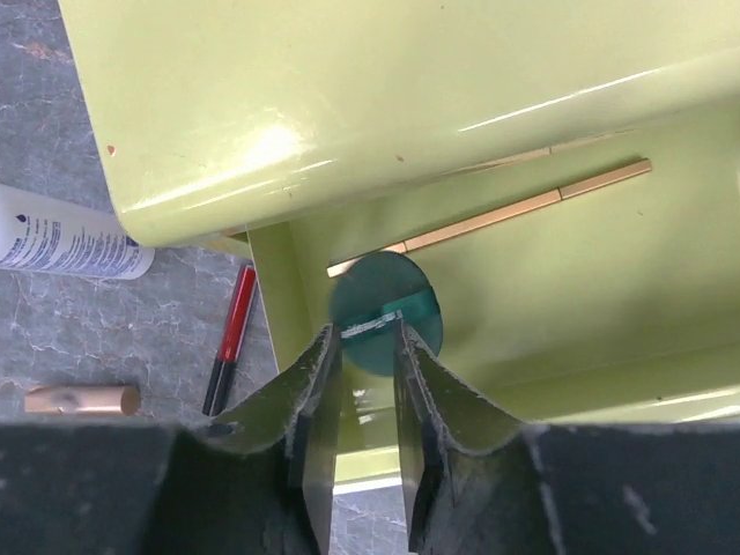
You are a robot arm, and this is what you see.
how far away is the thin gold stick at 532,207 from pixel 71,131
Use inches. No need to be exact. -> 14 inches
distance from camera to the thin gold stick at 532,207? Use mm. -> 228 millimetres
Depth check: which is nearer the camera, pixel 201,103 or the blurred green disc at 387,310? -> pixel 201,103
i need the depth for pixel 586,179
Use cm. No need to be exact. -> 23 centimetres
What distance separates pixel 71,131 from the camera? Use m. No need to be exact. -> 0.38 metres
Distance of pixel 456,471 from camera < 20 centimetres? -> yes
